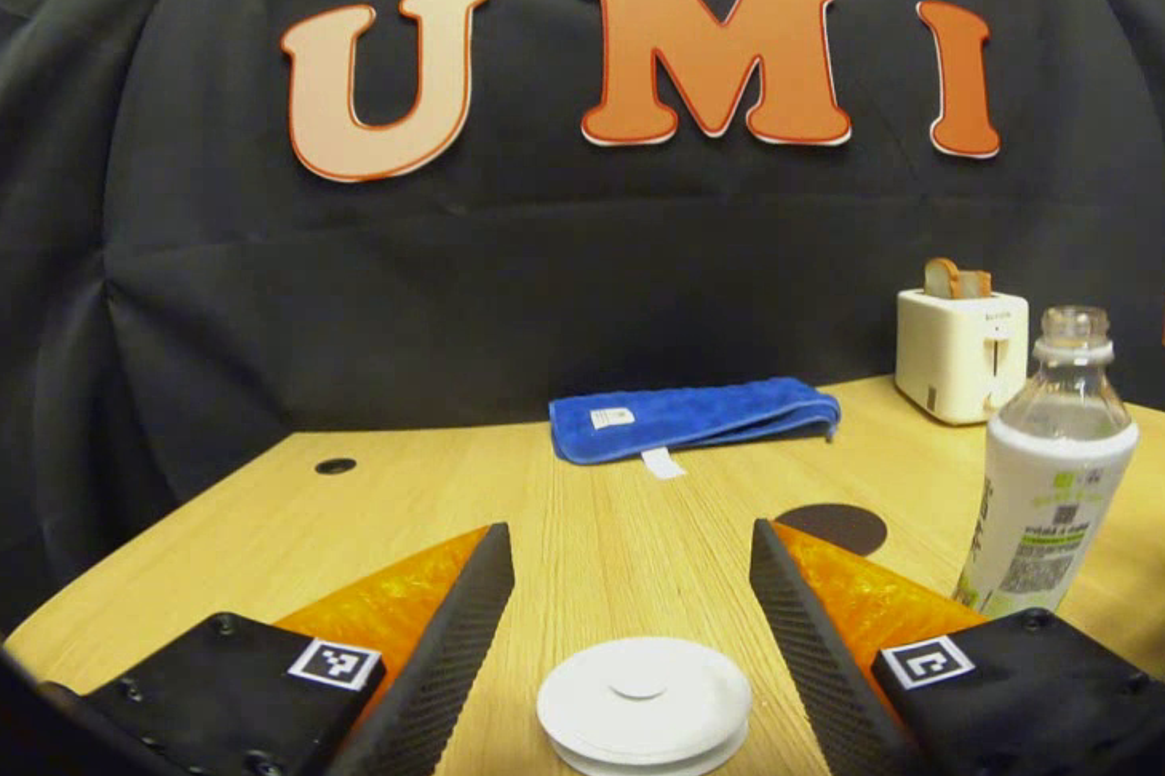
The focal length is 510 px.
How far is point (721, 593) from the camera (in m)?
0.306
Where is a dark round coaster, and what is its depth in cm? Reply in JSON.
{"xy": [841, 526], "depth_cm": 36.9}
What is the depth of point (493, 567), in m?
0.125
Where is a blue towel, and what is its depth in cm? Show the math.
Location: (614, 425)
Edges: (553, 433), (834, 399)
Apparent span = sqrt((834 - 553)^2 + (433 - 399)^2) = 283 px
Physical span: about 35.0 cm
Depth = focal length * physical span / apparent span = 510 * 35.0 / 283 = 63.1 cm
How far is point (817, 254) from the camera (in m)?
0.647
